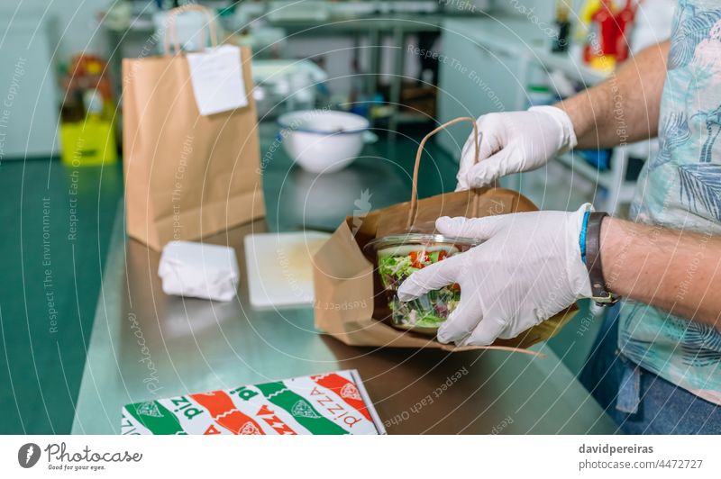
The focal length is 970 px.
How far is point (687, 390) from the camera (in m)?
1.028
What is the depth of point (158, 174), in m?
1.282
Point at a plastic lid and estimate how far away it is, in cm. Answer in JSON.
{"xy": [417, 240], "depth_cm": 95.0}
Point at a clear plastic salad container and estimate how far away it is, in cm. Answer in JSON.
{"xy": [410, 262], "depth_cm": 95.7}
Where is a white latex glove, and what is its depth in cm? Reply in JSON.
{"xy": [506, 274], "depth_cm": 92.0}
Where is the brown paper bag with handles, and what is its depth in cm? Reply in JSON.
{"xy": [363, 287], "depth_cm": 98.3}
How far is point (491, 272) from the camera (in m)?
0.918
